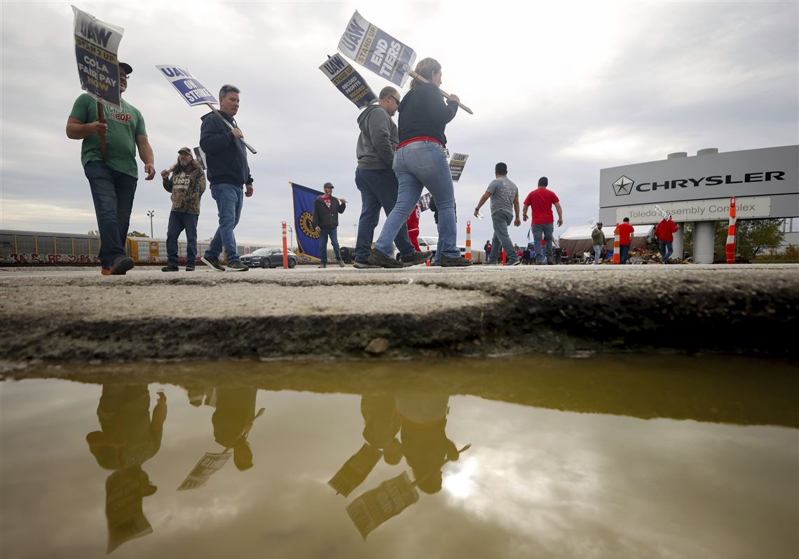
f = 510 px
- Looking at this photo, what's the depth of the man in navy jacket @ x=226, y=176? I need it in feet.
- 15.9 feet
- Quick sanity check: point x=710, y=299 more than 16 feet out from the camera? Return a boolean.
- False
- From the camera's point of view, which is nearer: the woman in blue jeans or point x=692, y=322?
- Point x=692, y=322
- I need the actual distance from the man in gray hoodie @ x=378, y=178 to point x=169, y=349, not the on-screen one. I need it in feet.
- 10.2 feet
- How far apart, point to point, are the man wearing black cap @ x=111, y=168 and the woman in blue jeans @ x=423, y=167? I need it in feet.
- 8.0 feet
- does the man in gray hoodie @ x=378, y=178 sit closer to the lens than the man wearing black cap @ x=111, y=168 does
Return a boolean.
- False
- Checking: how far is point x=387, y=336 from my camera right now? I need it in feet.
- 7.2 feet
